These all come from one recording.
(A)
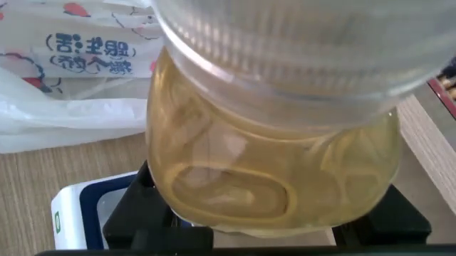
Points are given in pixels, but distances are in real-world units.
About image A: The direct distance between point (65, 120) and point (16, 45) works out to 10 cm.
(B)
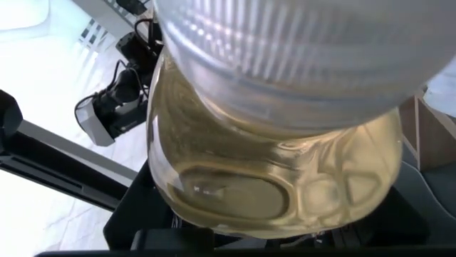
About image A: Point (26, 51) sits 23 cm from the camera.
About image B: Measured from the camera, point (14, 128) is 23 cm away.
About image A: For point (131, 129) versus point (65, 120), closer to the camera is point (65, 120).
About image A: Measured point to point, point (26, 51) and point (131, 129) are 13 cm apart.
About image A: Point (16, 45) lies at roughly 23 cm from the camera.
